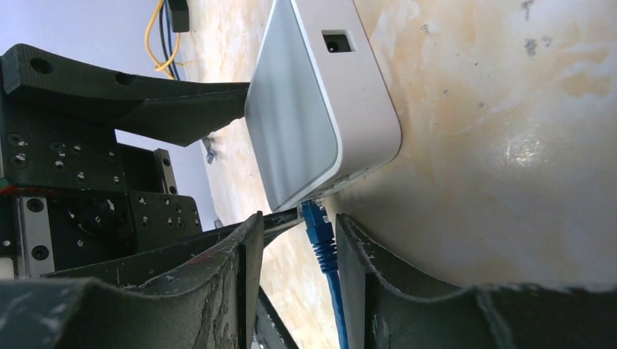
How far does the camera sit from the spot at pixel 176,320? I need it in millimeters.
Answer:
49mm.
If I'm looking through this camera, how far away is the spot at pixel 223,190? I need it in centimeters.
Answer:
54.2cm.
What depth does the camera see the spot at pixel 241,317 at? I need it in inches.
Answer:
3.5in.
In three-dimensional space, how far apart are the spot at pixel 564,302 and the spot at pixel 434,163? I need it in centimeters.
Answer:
6.0cm.
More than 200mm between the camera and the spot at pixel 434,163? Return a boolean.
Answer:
False
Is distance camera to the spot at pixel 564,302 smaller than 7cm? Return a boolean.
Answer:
True
